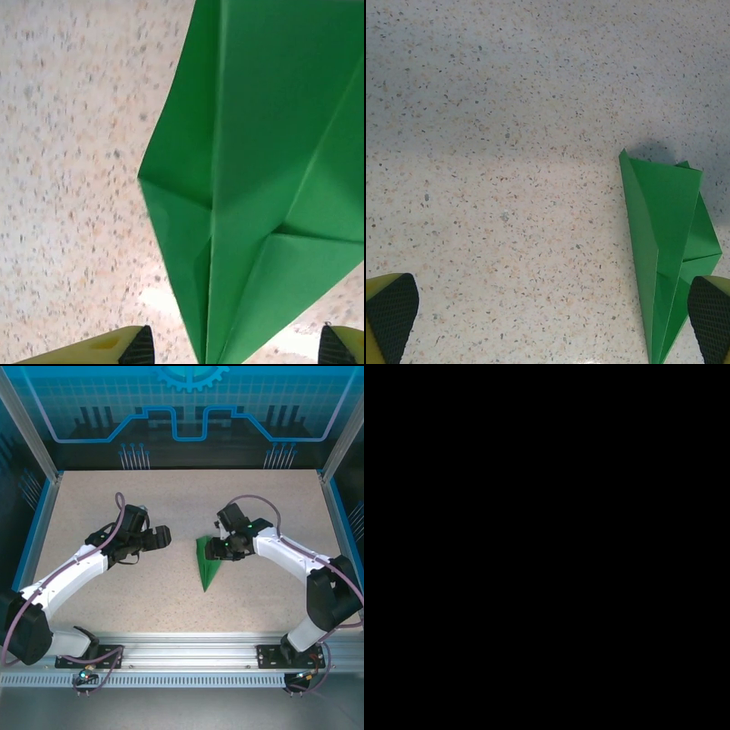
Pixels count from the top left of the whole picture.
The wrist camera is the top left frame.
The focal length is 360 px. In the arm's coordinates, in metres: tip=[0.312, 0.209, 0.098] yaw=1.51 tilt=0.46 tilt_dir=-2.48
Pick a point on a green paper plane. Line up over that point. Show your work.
Green paper plane: at (275, 172)
Where the gripper would land: (287, 267)
Gap right in the image ≈ -0.004 m
Gap up in the image ≈ 0.044 m
Image right, in the arm's axes = (cos(yaw), sin(yaw)) = (cos(1.51), sin(1.51)) = (0.061, 0.998)
Image up, in the arm's axes = (-sin(yaw), cos(yaw)) = (-0.998, 0.061)
Move = gap right × image right + gap up × image up = -0.004 × (0.061, 0.998) + 0.044 × (-0.998, 0.061) = (-0.044, -0.001) m
Goal = tip + move = (0.312, 0.209) + (-0.044, -0.001) = (0.268, 0.208) m
Length of the move = √((-0.044)² + (-0.001)²) = 0.044 m
Lined up already (within 0.02 m)? 0.044 ≥ 0.02, so no
